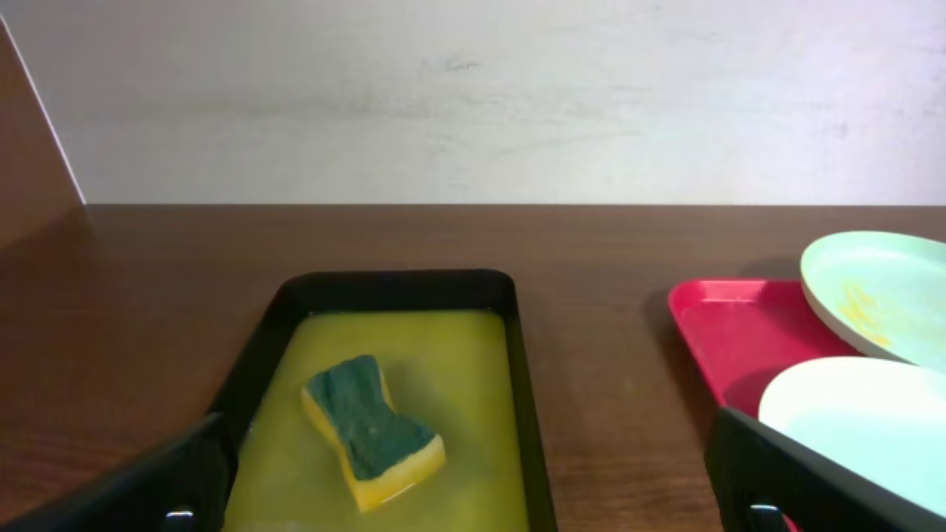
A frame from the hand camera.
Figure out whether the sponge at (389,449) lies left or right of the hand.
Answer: left
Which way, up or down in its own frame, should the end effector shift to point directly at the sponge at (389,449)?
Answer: down
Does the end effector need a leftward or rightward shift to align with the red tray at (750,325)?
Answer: right
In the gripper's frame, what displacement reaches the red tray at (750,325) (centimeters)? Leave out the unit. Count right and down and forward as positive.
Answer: 22.9, 14.6, 26.5
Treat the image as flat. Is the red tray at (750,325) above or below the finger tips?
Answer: above
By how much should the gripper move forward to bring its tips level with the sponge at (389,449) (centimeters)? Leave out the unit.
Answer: 12.1
